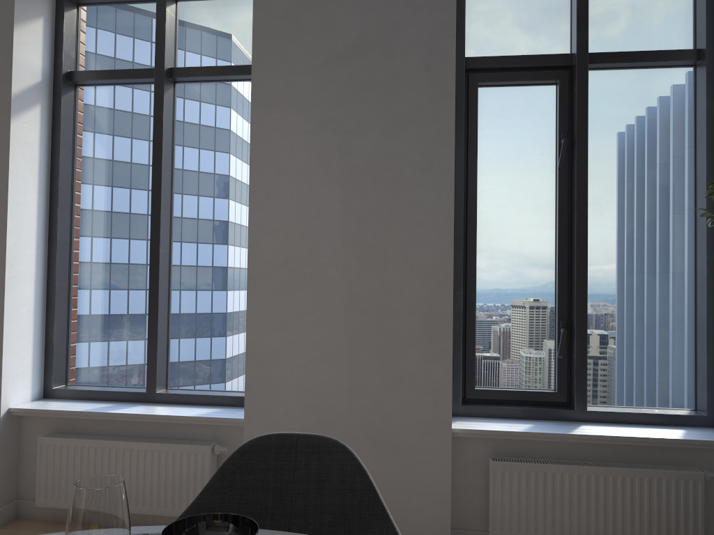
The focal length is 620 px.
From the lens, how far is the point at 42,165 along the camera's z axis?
3.50 meters

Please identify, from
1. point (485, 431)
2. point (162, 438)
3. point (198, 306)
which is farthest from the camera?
point (198, 306)

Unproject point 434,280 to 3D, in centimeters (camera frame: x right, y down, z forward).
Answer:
(36, 6, 291)

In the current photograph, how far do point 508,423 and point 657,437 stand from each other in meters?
0.67

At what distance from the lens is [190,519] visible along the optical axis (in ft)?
3.61

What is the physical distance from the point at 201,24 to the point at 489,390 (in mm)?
2637

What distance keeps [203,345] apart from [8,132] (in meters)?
1.52

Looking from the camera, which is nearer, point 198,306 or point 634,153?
point 634,153

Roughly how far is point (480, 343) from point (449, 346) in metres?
0.50

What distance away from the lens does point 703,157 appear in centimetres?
312

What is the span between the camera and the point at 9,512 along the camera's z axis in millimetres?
3241

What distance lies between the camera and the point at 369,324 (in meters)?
2.94

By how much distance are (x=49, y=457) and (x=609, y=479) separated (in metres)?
2.76

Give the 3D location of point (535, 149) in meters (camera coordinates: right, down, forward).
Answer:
(0.96, -0.63, 3.32)

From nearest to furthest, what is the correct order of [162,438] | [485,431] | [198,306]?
[485,431] → [162,438] → [198,306]

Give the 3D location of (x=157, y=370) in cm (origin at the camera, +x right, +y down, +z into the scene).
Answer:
(-111, 58, 345)

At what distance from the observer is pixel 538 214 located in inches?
130

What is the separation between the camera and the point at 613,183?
326 cm

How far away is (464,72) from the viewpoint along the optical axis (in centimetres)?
326

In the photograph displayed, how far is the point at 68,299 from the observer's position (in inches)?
144

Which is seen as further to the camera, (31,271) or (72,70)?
(72,70)

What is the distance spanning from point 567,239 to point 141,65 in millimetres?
2619
